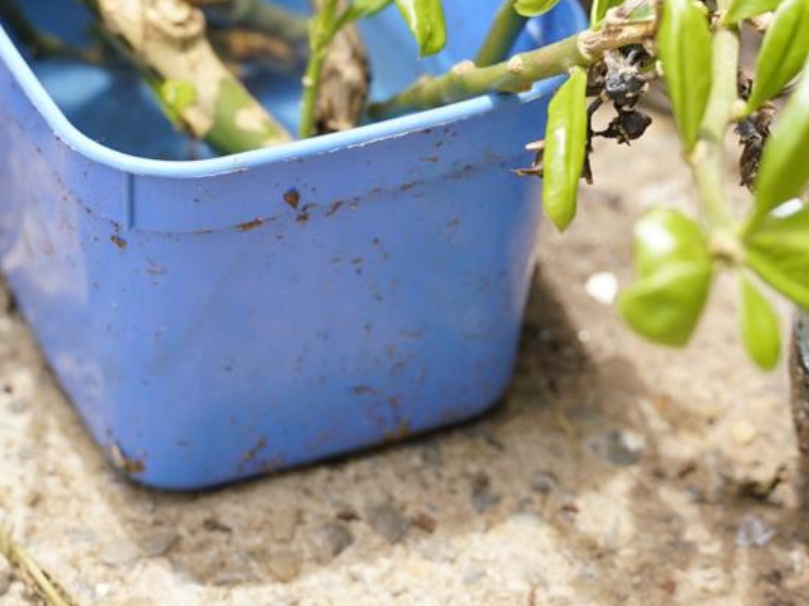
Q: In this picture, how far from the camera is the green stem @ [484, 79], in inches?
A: From the lens, the green stem @ [484, 79] is about 22.2 inches away.
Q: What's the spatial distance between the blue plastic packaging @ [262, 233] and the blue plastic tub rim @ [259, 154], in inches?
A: The actual distance between the blue plastic packaging @ [262, 233] and the blue plastic tub rim @ [259, 154] is close to 1.0 inches.
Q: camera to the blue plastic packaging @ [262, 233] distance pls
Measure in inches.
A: Looking through the camera, the blue plastic packaging @ [262, 233] is about 22.2 inches away.
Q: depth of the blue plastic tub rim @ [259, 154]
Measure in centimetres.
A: The camera is separated from the blue plastic tub rim @ [259, 154] by 54.4 centimetres.
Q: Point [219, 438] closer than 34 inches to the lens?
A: yep
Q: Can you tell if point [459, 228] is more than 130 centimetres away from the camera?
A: nope
